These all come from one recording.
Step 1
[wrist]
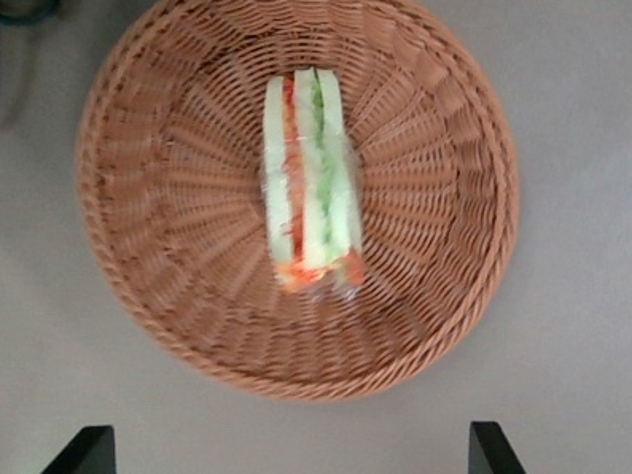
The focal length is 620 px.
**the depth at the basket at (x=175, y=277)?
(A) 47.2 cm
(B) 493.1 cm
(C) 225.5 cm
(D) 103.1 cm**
(A) 47.2 cm

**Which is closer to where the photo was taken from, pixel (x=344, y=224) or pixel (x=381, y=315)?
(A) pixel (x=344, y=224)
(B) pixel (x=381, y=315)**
(A) pixel (x=344, y=224)

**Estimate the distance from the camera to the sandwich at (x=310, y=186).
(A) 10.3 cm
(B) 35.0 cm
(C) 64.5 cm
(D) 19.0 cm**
(B) 35.0 cm

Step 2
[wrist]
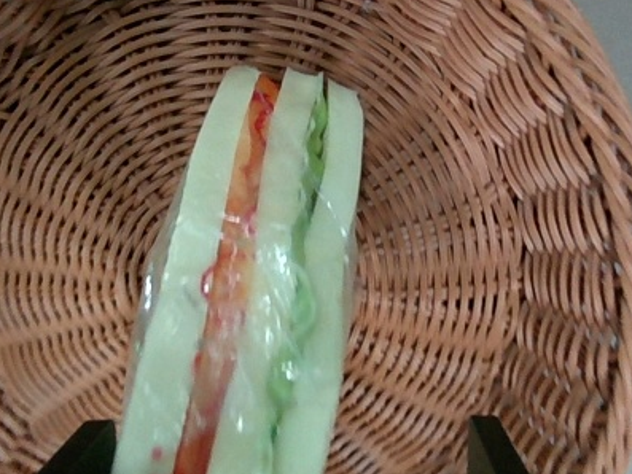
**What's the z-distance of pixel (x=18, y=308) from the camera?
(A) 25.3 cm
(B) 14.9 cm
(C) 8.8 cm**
(A) 25.3 cm

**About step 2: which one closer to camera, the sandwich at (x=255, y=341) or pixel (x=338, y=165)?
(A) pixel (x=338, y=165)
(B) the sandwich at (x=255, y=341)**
(B) the sandwich at (x=255, y=341)

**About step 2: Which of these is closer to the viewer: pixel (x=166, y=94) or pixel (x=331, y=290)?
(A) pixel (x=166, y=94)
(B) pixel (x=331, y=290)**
(B) pixel (x=331, y=290)

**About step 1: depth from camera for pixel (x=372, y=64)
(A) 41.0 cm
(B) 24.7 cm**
(A) 41.0 cm

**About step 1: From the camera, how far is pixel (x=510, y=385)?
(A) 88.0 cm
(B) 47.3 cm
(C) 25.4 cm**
(B) 47.3 cm

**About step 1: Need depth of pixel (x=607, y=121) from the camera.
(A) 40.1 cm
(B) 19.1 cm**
(A) 40.1 cm

